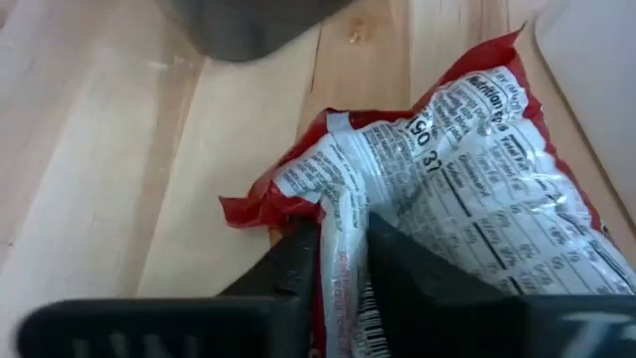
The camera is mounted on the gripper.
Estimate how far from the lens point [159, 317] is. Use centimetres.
3.4
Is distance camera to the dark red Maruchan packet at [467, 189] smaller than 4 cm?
no
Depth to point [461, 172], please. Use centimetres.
9.1
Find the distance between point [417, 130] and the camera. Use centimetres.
10.1
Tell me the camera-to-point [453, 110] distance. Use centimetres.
9.8
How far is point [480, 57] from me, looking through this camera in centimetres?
10.4
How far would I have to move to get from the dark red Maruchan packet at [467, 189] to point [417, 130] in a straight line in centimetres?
2.4
